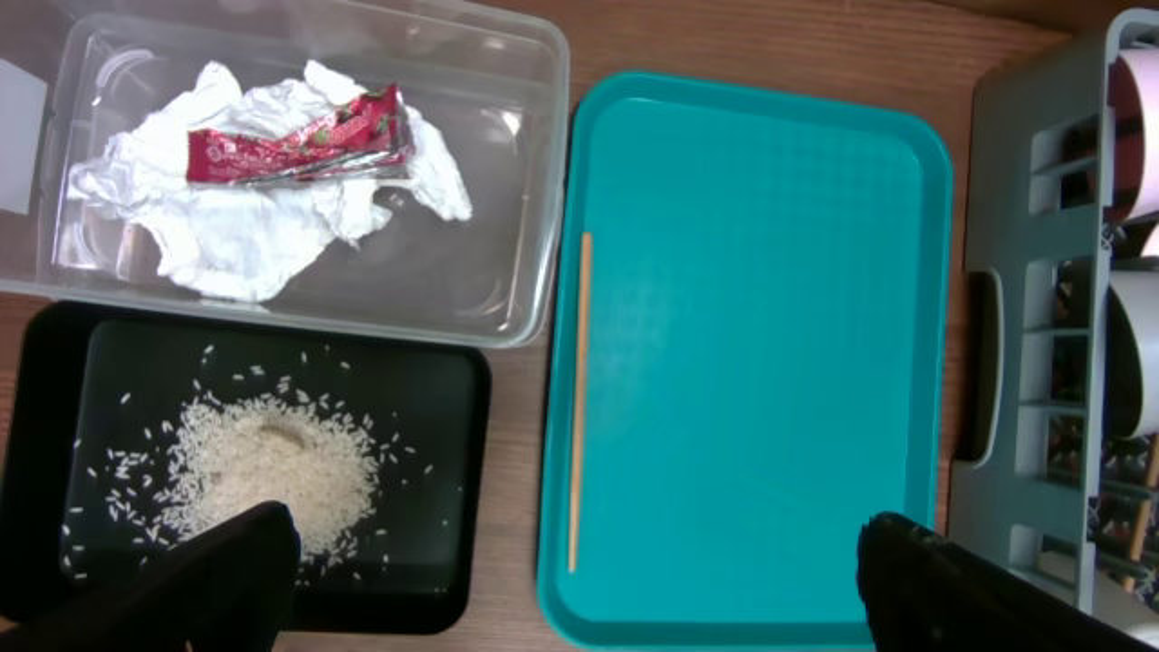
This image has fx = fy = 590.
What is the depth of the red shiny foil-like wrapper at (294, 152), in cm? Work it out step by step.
True size ≈ 13.2 cm
Edge pixels: (186, 178), (405, 127)
Size in the image = sqrt((405 - 186)^2 + (178 - 127)^2) = 225 px
Distance = focal length * true size / size in the image = 590 * 13.2 / 225 = 34.6 cm
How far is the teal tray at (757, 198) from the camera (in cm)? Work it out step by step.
True size ≈ 30.3 cm
Edge pixels: (553, 356), (940, 377)
Size in the image = sqrt((940 - 553)^2 + (377 - 356)^2) = 388 px
Distance = focal length * true size / size in the image = 590 * 30.3 / 388 = 46.1 cm
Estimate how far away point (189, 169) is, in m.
0.346
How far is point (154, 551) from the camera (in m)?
0.377
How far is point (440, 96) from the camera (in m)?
0.412
